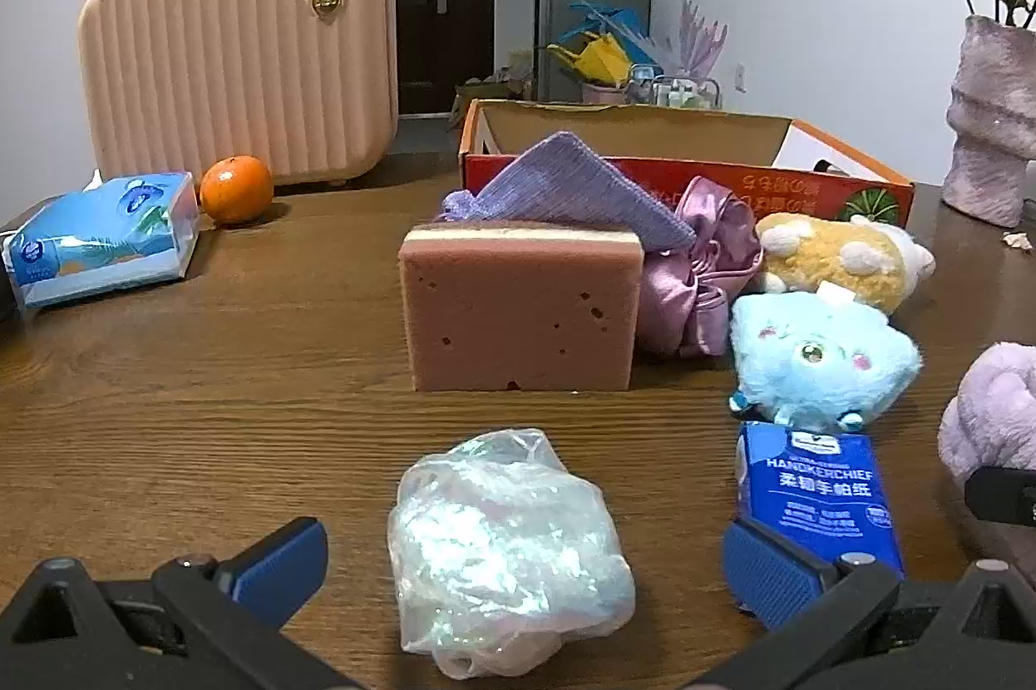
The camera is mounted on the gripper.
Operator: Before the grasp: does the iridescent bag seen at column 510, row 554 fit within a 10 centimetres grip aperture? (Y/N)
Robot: Y
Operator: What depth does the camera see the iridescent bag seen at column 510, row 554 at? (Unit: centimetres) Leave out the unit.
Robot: 14.3
